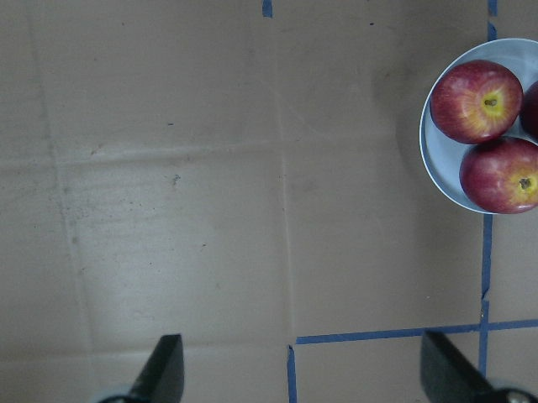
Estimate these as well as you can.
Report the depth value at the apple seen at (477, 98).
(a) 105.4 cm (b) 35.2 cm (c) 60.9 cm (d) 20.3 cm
b
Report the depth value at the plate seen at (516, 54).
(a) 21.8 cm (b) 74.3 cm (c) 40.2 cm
c
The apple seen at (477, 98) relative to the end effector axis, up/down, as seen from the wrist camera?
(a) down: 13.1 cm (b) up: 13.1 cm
b
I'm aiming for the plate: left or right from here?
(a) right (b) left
a
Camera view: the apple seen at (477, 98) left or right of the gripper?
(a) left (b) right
b
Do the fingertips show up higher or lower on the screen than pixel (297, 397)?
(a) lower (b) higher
b
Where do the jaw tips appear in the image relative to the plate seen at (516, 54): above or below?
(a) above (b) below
b
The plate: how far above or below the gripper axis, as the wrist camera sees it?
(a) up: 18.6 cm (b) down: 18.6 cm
a
